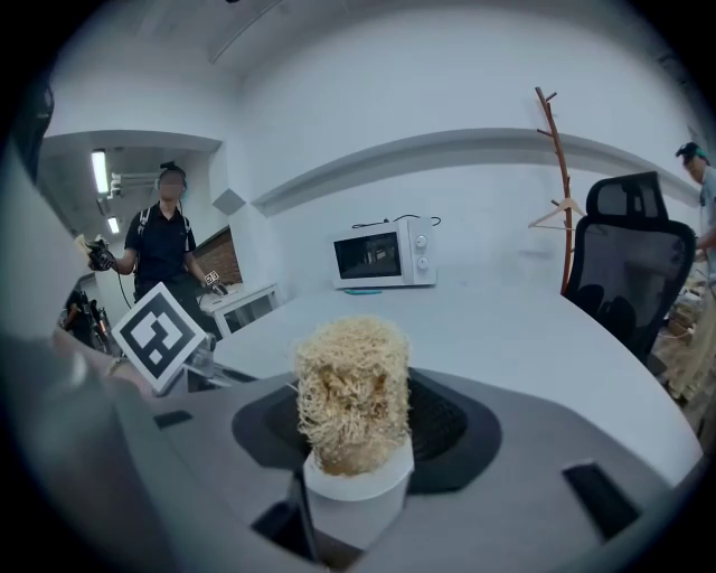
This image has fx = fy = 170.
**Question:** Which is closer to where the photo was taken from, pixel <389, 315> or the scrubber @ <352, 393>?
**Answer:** the scrubber @ <352, 393>

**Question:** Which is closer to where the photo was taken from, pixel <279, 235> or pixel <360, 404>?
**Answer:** pixel <360, 404>

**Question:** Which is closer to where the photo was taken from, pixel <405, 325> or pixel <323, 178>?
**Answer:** pixel <405, 325>

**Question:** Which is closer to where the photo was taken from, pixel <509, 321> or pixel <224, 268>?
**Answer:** pixel <509, 321>

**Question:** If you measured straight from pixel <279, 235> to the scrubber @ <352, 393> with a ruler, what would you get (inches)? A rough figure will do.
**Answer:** 64 inches

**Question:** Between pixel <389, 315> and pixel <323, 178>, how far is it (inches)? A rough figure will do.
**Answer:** 45 inches

